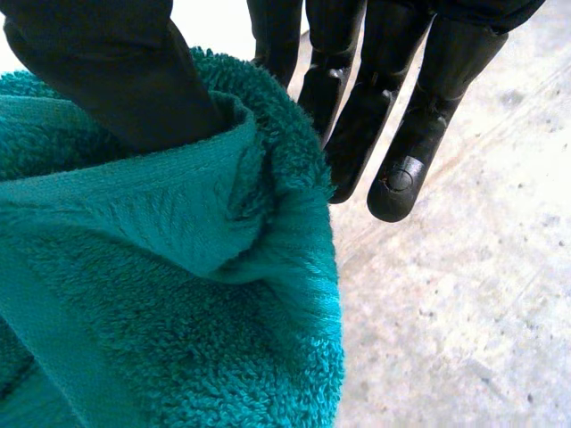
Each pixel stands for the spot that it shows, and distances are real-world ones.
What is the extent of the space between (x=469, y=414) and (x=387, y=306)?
204 millimetres

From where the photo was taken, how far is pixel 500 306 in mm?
610

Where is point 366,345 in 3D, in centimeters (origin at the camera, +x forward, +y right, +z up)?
(63.3, 15.2, -24.3)

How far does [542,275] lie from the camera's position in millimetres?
615

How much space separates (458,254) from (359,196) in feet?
0.73

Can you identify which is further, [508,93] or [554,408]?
[508,93]

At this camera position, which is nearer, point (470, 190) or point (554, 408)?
point (554, 408)

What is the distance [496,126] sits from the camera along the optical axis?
0.76 metres

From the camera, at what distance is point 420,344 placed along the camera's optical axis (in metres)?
0.61

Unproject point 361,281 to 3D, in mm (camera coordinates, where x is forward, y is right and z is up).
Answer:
(683, 154, -136)

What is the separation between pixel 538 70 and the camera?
793 mm

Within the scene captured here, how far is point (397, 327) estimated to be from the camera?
633mm

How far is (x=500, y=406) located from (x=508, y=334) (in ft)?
0.37

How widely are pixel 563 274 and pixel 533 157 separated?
9.60 inches

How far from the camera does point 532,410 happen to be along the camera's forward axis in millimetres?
540

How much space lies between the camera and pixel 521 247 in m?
0.64

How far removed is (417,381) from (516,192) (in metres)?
0.41

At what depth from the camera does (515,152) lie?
0.72 m

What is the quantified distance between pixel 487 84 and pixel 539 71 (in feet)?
0.36

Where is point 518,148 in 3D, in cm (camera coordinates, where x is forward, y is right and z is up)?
(72.6, 49.3, 13.1)
